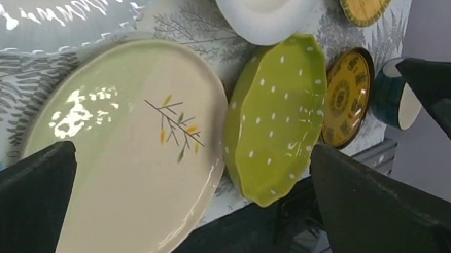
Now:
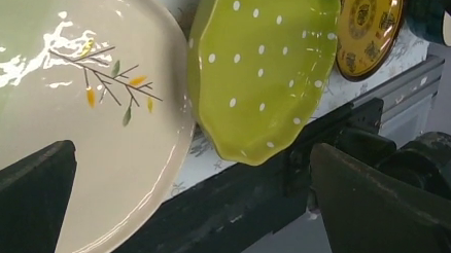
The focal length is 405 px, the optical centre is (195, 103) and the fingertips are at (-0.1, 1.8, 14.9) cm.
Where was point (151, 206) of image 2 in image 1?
[184, 232]
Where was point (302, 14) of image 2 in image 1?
[300, 94]
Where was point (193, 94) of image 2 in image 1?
[231, 143]
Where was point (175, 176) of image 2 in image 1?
[204, 209]
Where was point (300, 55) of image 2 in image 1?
[296, 124]
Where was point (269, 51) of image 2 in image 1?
[277, 118]
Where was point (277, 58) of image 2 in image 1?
[282, 124]
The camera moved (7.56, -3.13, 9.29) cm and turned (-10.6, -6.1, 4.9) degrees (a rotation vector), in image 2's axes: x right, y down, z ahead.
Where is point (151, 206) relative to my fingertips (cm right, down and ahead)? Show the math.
Match in image 1: (184, 232)
Lens distortion: small
Without the rotation = (184, 232) rotated by (10.6, 6.1, -4.9) degrees = (234, 152)
Parallax in x = 234 - 151 = 83 px
Pixels from centre = 234 - 195 = 39 px
Depth = (focal length · move right - pixels from centre · move ahead) / parallax = (405 · 7.56 - 39 · 9.29) / 83 = (3061.8 - 362.31) / 83 = 2699.49 / 83 = 32.5 cm
Right of the camera = (x - centre x) · depth / focal length = (151 - 195) · 32.5 / 405 = -3.5 cm
Down from the camera = (y - centre y) · depth / focal length = (206 - 103) · 32.5 / 405 = 8.3 cm
From the fingertips = (right, down, depth) - fingertips = (-3.5, 8.3, 32.5) - (-0.1, 1.8, 14.9) = (-3.4, 6.5, 17.6) cm
Between the fingers? no
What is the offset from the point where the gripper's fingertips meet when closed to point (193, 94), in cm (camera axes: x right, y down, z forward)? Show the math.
Match in image 1: (231, 143)
Lens distortion: small
Without the rotation = (231, 143) rotated by (10.6, 6.1, -4.9) degrees = (275, 63)
Parallax in x = 275 - 193 = 82 px
Pixels from centre = 275 - 195 = 80 px
Depth = (focal length · move right - pixels from centre · move ahead) / parallax = (405 · 7.56 - 80 · 9.29) / 82 = (3061.8 - 743.2) / 82 = 2318.6 / 82 = 28.3 cm
Right of the camera = (x - centre x) · depth / focal length = (193 - 195) · 28.3 / 405 = -0.1 cm
Down from the camera = (y - centre y) · depth / focal length = (94 - 103) · 28.3 / 405 = -0.6 cm
From the fingertips = (right, down, depth) - fingertips = (-0.1, -0.6, 28.3) - (-0.1, 1.8, 14.9) = (0.0, -2.4, 13.4) cm
Between the fingers? no
